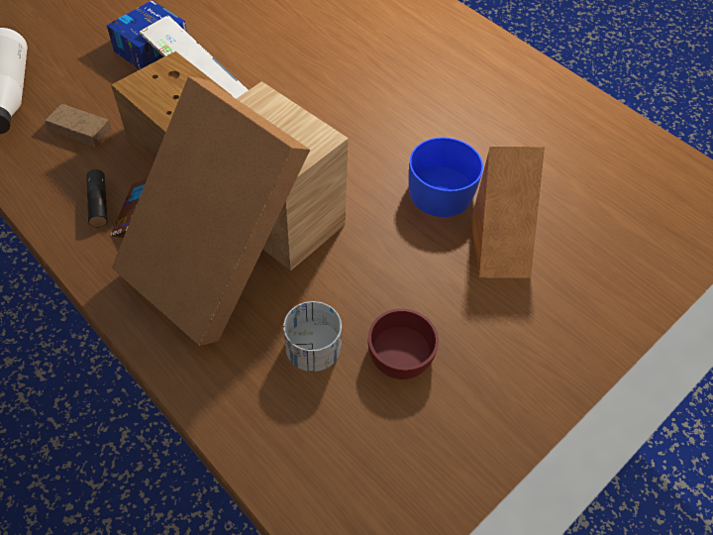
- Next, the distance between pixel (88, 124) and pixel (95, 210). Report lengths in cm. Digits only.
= 13.0
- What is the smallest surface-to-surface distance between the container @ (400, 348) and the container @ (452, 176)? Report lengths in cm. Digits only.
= 13.4
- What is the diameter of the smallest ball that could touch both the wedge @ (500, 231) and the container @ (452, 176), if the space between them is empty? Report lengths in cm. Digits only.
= 1.0
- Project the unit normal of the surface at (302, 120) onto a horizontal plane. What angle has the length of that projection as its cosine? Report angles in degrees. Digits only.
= 90
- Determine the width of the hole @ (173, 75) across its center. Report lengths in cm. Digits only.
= 1.4
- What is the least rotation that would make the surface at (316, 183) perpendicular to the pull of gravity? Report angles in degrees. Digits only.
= 90
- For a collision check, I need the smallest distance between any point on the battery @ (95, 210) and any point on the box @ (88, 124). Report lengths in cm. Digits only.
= 4.9
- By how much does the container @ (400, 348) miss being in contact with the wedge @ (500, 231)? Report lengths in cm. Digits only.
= 8.8
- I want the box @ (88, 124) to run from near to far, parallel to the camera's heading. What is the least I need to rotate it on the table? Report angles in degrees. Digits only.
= 70
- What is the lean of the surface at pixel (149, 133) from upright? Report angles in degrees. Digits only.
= 0
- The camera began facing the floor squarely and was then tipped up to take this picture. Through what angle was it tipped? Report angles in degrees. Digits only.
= 36
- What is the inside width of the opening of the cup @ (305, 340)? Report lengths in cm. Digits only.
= 4.9
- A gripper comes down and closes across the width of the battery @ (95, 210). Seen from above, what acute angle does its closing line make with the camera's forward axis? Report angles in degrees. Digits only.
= 76
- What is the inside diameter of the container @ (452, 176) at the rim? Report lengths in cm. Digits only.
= 7.3
